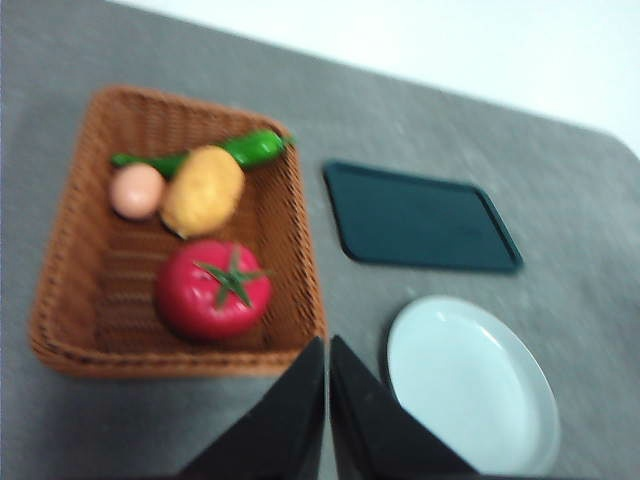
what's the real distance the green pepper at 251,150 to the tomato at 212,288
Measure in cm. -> 18 centimetres
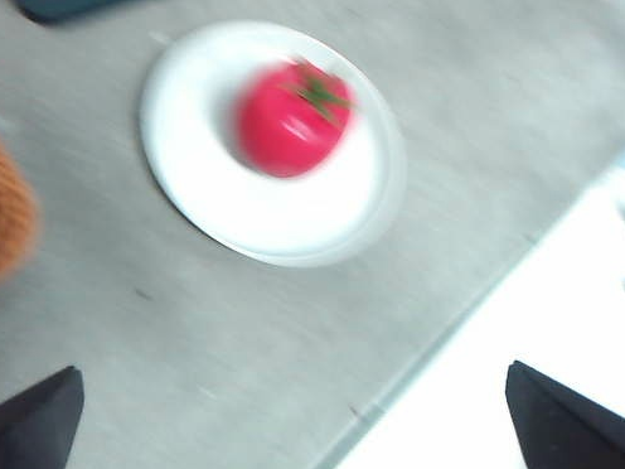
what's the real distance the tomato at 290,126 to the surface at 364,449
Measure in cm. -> 22 centimetres
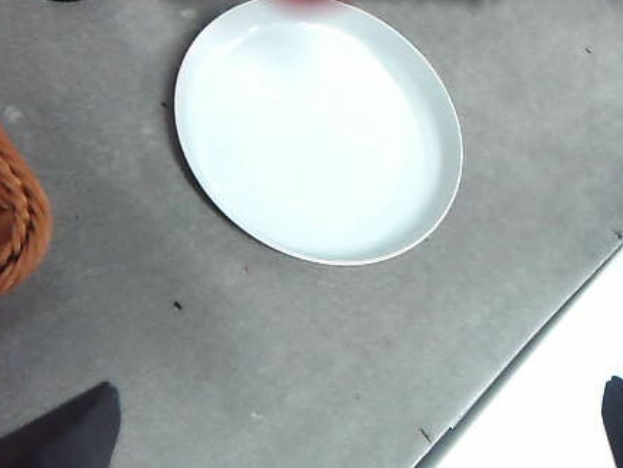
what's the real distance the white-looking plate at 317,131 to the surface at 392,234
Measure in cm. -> 8 centimetres
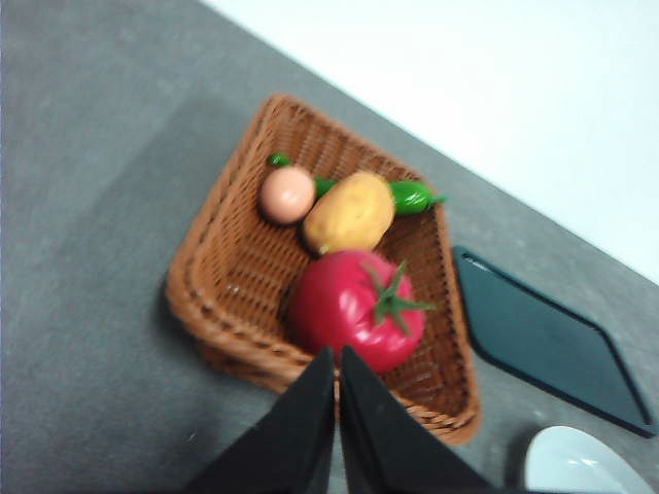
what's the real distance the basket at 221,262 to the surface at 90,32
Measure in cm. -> 31 centimetres
